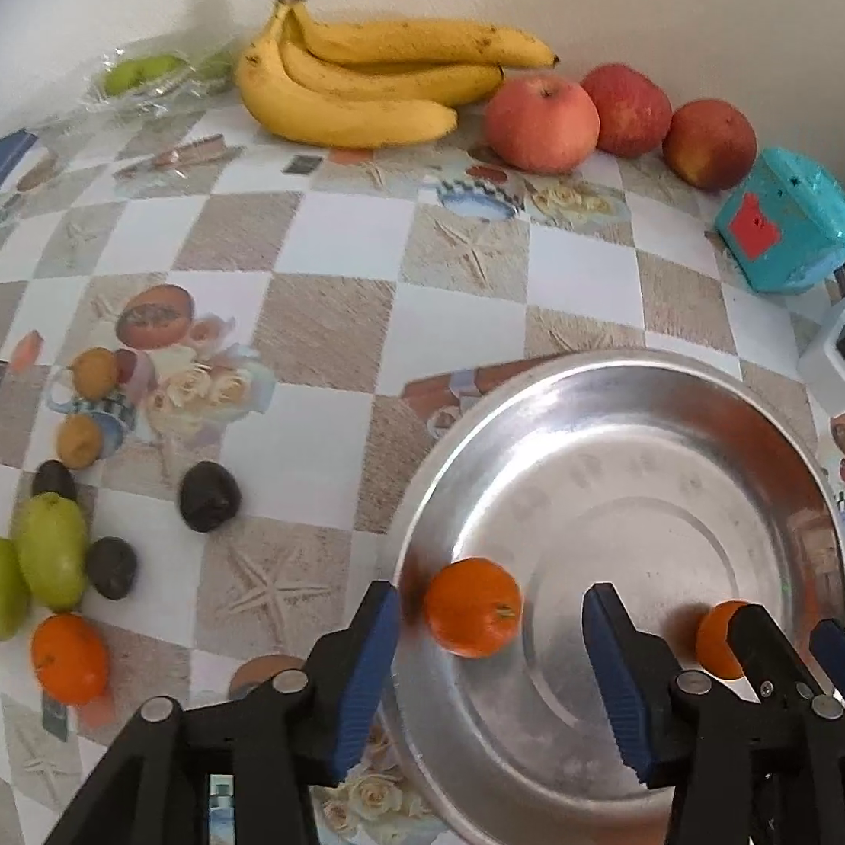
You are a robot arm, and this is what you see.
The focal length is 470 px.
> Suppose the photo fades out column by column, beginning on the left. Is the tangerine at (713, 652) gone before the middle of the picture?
no
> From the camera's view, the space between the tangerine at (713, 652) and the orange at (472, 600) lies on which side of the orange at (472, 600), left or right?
right
